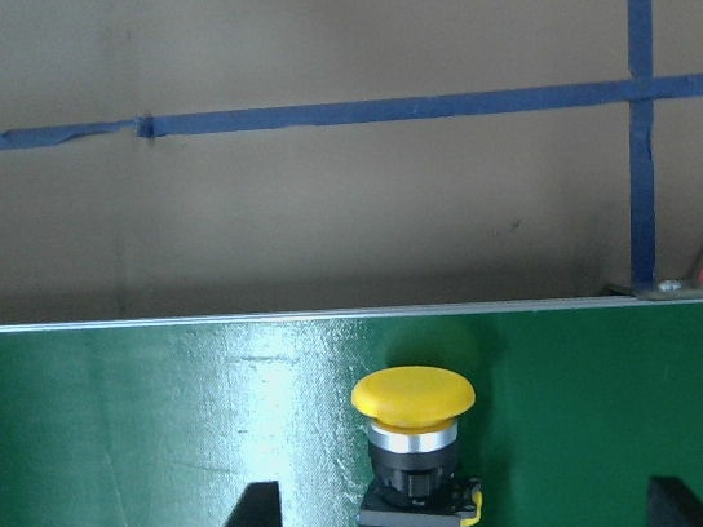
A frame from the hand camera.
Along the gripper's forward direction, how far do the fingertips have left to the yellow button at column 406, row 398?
Around 4.1 centimetres forward.

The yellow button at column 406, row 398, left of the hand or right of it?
It's left for the yellow button at column 406, row 398.

